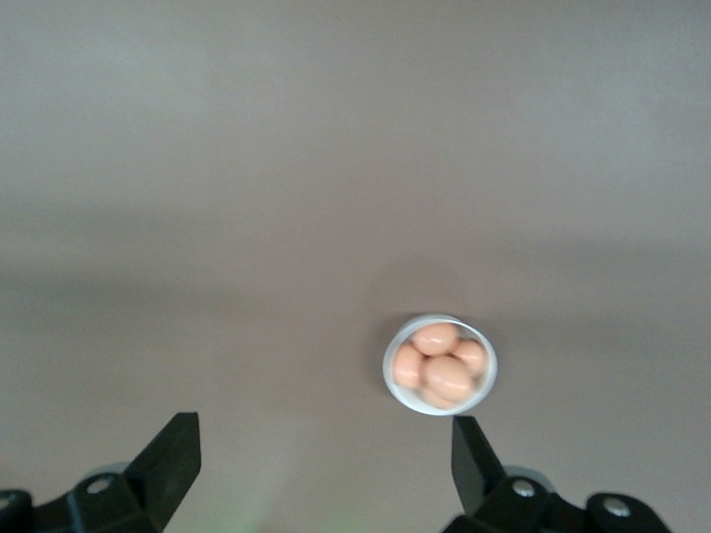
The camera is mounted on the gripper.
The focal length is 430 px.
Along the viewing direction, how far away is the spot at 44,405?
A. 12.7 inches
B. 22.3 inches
B.
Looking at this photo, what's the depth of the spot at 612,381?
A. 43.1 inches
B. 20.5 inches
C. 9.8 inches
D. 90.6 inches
B.
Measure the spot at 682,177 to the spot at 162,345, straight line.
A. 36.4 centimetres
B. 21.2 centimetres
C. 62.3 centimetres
C.
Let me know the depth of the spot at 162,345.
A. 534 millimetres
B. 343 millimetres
A.
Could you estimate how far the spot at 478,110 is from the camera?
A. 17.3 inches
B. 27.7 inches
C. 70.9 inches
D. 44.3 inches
A.
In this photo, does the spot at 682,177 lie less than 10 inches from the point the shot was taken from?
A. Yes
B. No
B.
